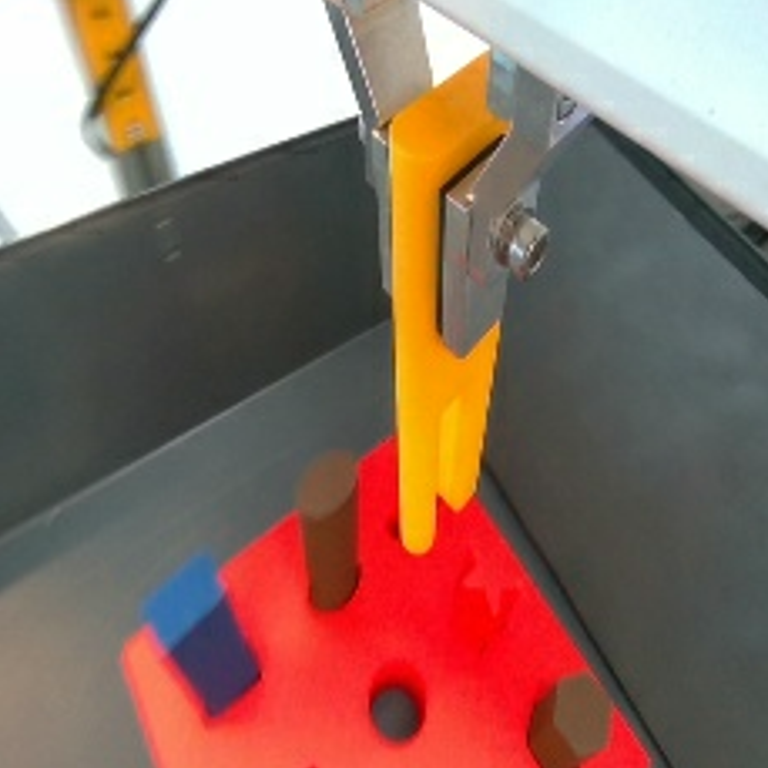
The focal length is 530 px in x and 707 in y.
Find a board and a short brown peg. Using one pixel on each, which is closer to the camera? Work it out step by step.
Board: pixel (501, 655), depth ≈ 33.0 cm
Short brown peg: pixel (571, 726), depth ≈ 26.7 cm
Comparison: 26.7 < 33.0
Closer to the camera: short brown peg
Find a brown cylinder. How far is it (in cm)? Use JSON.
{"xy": [326, 531], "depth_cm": 26.4}
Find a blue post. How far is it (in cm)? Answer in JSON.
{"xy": [206, 635], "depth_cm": 23.8}
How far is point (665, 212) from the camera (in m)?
0.375
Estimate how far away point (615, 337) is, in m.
0.390
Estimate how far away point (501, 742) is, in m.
0.307
